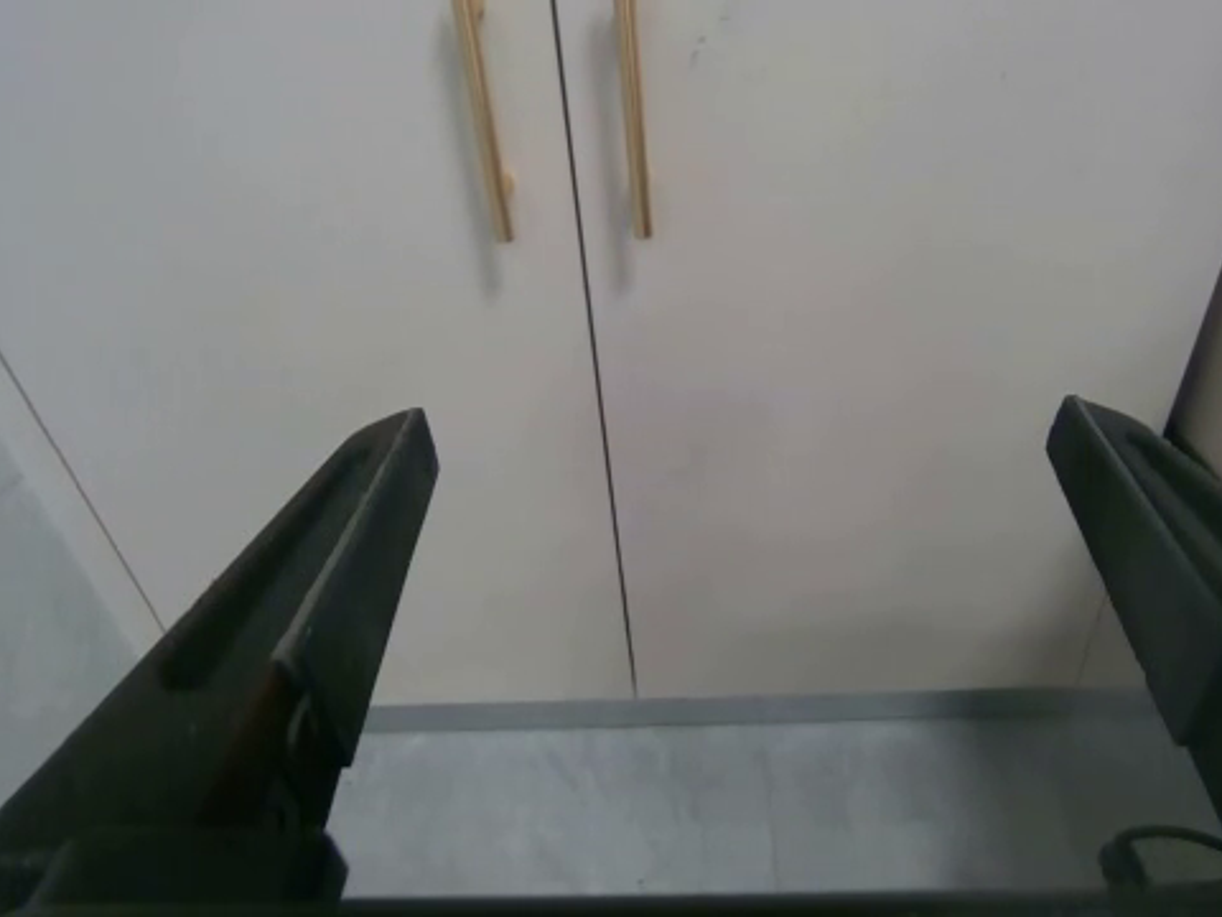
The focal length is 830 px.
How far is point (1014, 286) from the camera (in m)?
0.52
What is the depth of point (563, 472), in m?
0.61
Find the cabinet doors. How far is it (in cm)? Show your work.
Pixel: (892, 332)
Opposite edges: (599, 347), (1190, 347)
Size in the image = 1190 - 599 = 591 px
Physical size ≈ 39.8 cm
Depth = focal length * physical size / size in the image = 830 * 39.8 / 591 = 55.9 cm
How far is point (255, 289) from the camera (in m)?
0.51
